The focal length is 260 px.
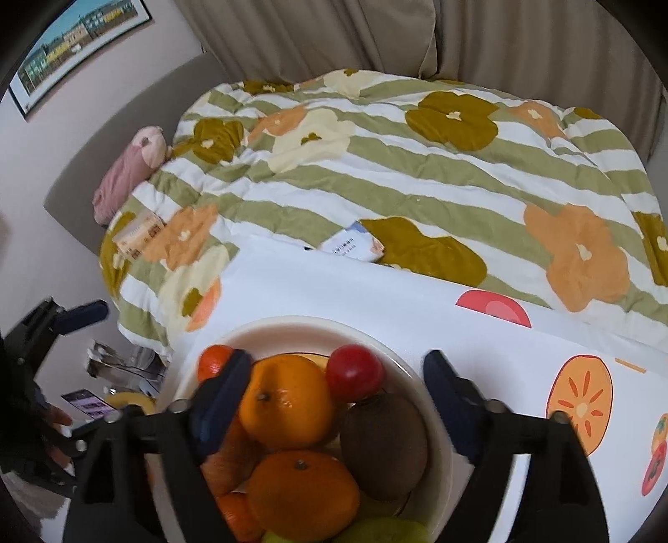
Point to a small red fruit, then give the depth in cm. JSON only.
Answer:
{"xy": [354, 372], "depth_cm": 12.8}

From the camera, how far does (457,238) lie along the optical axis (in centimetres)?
40.7

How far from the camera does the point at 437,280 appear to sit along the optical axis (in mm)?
207

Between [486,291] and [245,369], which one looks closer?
[245,369]

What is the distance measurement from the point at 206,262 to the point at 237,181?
27.1cm

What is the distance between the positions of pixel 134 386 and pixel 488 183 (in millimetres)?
1630

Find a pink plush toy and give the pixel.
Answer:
[125,175]

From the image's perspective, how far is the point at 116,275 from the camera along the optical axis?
1.973ft

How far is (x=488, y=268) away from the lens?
355 millimetres

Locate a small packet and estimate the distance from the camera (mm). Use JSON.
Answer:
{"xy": [353, 244], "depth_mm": 439}

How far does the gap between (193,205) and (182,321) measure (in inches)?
14.87

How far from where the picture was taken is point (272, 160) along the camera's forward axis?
2.084 ft

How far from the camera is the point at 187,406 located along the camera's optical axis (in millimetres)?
72

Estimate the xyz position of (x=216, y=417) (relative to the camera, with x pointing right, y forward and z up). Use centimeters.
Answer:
(-4.1, 7.4, -4.6)

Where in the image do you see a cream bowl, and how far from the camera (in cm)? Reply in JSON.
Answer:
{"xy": [436, 445], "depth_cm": 11.1}

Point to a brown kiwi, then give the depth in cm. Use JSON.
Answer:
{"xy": [382, 445], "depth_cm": 11.1}

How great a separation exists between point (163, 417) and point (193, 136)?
3.403 ft

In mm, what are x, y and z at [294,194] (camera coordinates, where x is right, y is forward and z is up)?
(-93, 560, 211)

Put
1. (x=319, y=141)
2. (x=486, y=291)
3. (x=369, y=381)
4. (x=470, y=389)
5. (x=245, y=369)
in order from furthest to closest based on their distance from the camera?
(x=319, y=141), (x=486, y=291), (x=369, y=381), (x=245, y=369), (x=470, y=389)

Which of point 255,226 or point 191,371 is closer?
point 191,371

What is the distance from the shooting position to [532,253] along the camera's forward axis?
0.337 m

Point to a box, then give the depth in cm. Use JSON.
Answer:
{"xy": [136, 234], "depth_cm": 55.3}

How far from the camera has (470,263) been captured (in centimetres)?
37.0
